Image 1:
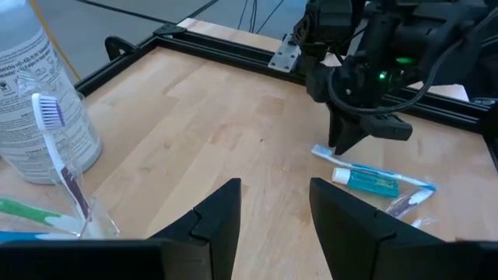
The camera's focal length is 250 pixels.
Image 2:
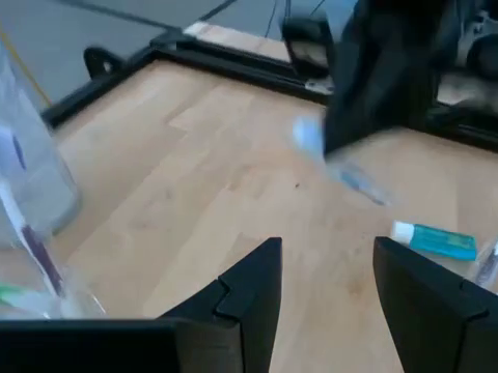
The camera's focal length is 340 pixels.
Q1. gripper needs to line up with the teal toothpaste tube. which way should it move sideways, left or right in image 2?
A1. right

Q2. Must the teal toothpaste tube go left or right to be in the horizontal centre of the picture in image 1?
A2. left

